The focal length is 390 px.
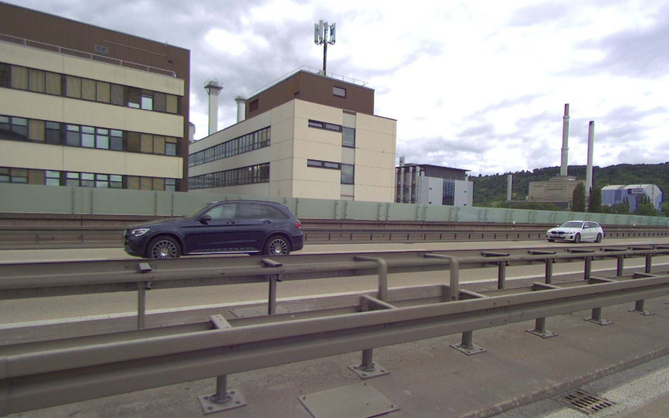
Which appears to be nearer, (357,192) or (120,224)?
(120,224)

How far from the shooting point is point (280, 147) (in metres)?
42.8

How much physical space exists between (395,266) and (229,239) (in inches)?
219

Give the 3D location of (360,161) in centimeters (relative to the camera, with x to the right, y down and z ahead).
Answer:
(312, -538, 4618)

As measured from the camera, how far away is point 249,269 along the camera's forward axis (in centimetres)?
412

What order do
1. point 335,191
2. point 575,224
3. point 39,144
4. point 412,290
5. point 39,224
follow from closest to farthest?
point 412,290, point 39,224, point 575,224, point 39,144, point 335,191

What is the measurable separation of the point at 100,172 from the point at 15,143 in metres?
6.56

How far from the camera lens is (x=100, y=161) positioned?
123 feet

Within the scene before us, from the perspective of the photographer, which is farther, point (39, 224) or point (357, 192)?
point (357, 192)

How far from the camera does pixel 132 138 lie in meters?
39.2

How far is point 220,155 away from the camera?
191 ft

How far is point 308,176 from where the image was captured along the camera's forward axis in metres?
42.0

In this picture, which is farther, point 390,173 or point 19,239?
point 390,173

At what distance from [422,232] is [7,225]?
19.3 meters

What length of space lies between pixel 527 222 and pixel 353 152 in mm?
21000

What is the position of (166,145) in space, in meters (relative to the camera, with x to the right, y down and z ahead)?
(-18.86, -6.87, 44.25)

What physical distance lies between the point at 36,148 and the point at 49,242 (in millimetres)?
27664

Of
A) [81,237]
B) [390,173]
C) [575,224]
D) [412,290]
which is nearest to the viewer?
[412,290]

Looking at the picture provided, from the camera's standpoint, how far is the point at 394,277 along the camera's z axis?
765 centimetres

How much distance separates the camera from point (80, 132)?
121 ft

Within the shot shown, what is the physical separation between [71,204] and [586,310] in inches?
671

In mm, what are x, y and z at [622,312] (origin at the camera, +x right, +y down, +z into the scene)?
(4396, 1513, 5874)

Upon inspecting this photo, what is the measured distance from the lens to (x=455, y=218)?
2626cm
